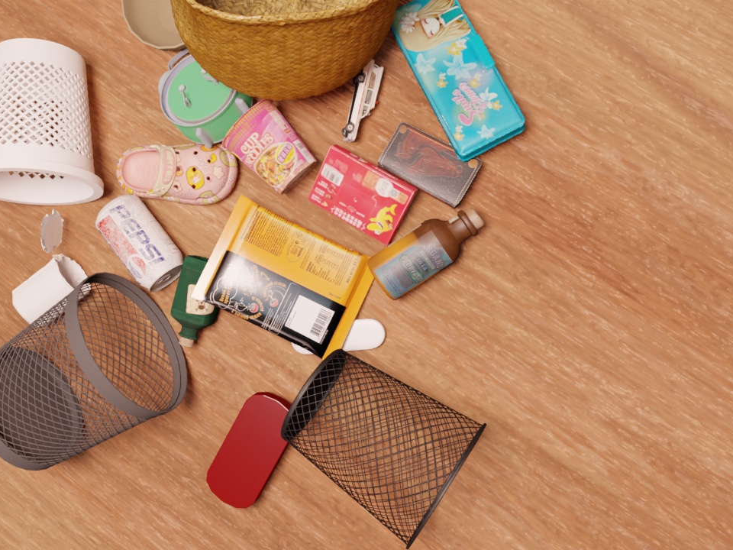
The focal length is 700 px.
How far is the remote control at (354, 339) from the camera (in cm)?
99.9
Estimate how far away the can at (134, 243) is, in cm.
104.4
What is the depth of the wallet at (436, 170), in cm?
94.2
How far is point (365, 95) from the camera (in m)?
0.952
